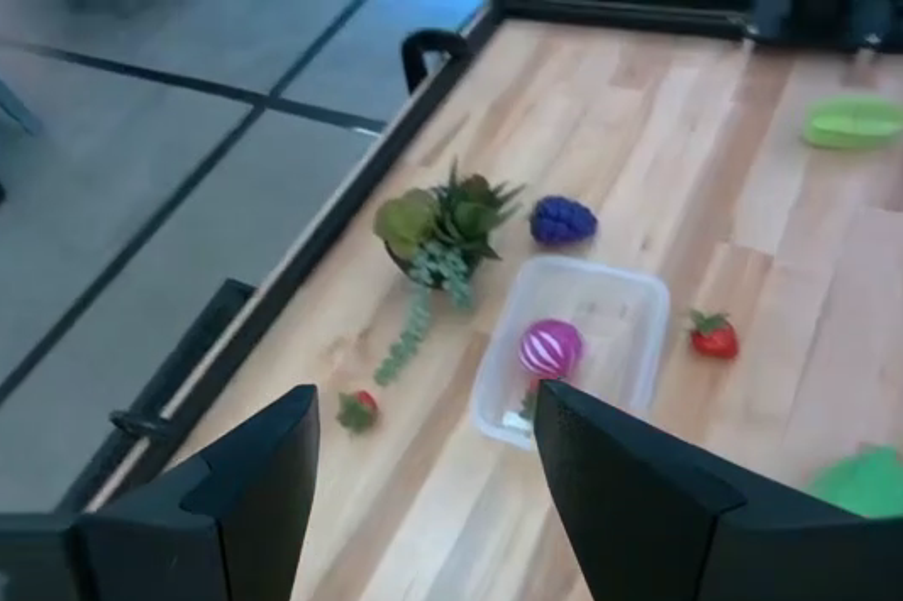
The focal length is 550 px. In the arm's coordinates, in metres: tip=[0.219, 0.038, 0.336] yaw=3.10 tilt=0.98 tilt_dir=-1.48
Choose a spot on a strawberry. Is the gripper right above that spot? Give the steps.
Strawberry: at (712, 332)
Where the gripper would land: below the picture
Gap right in the picture ~ 0.203 m
Gap up in the picture ~ 0.191 m
Picture right, in the arm's axes = (cos(yaw), sin(yaw)) = (cos(3.10), sin(3.10)) = (-0.999, 0.042)
Picture up, in the arm's axes = (-sin(yaw), cos(yaw)) = (-0.042, -0.999)
Move = gap right * picture right + gap up * picture up = 0.203 * (-0.999, 0.042) + 0.191 * (-0.042, -0.999) = (-0.211, -0.182) m
Goal = tip + move = (0.219, 0.038) + (-0.211, -0.182) = (0.008, -0.144) m
Distance to move = sqrt((-0.211)**2 + (-0.182)**2) = 0.279 m
Lined up (within 0.02 m)? 0.279 >= 0.02, so no
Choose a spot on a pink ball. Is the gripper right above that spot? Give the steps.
Pink ball: at (549, 352)
Where the gripper would land: below the picture
Gap right in the picture ~ 0.073 m
Gap up in the picture ~ 0.178 m
Picture right, in the arm's axes = (cos(yaw), sin(yaw)) = (cos(3.10), sin(3.10)) = (-0.999, 0.042)
Picture up, in the arm's axes = (-sin(yaw), cos(yaw)) = (-0.042, -0.999)
Move = gap right * picture right + gap up * picture up = 0.073 * (-0.999, 0.042) + 0.178 * (-0.042, -0.999) = (-0.080, -0.175) m
Goal = tip + move = (0.219, 0.038) + (-0.080, -0.175) = (0.139, -0.137) m
Distance to move = sqrt((-0.080)**2 + (-0.175)**2) = 0.192 m
Lined up (within 0.02 m)? 0.192 >= 0.02, so no
